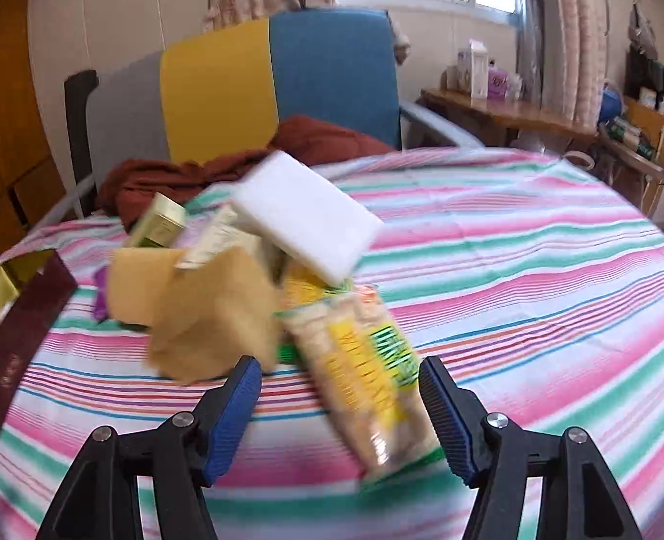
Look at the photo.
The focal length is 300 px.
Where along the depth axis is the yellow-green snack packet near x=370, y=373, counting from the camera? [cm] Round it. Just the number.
14
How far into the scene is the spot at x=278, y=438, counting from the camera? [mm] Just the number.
138
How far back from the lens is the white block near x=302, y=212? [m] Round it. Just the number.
0.20
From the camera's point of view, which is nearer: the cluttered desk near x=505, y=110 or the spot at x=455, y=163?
spot at x=455, y=163
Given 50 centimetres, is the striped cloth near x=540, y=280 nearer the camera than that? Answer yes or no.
yes
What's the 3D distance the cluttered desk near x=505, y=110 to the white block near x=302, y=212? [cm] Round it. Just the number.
88
